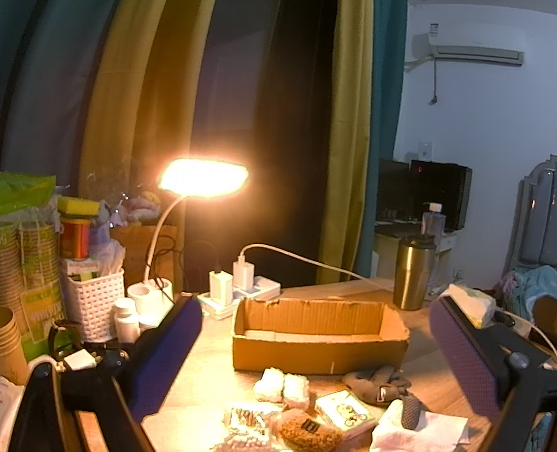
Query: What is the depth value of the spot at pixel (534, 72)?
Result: Estimated at 134.2 centimeters.
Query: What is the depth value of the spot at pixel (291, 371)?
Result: Estimated at 38.7 centimeters.
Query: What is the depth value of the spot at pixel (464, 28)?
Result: Estimated at 158.5 centimeters.
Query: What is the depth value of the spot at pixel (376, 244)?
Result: Estimated at 142.4 centimeters.
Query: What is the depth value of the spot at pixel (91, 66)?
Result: Estimated at 50.4 centimeters.
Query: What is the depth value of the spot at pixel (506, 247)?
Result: Estimated at 169.8 centimeters.
